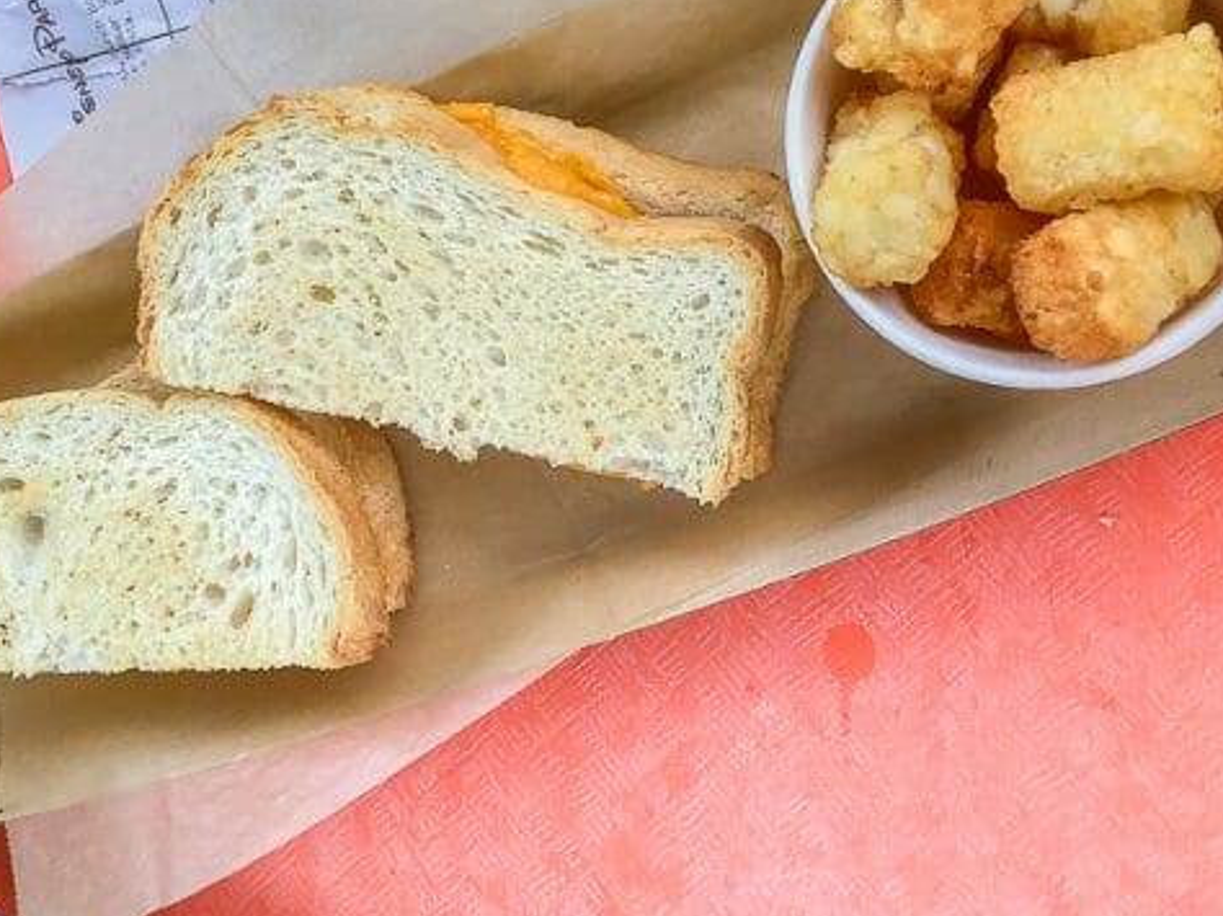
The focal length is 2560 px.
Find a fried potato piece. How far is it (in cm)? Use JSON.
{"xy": [1121, 125], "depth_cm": 41.9}
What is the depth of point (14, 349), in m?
0.501
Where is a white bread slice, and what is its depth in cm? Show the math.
Location: (478, 290)
Endpoints: (143, 233), (783, 347)
Apparent size = sqrt((783 - 143)^2 + (347 - 233)^2) = 650 px
True size: about 12.1 cm
Depth = focal length * true size / apparent size = 2560 * 12.1 / 650 = 47.7 cm
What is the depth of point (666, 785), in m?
0.500
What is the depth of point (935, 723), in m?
0.492
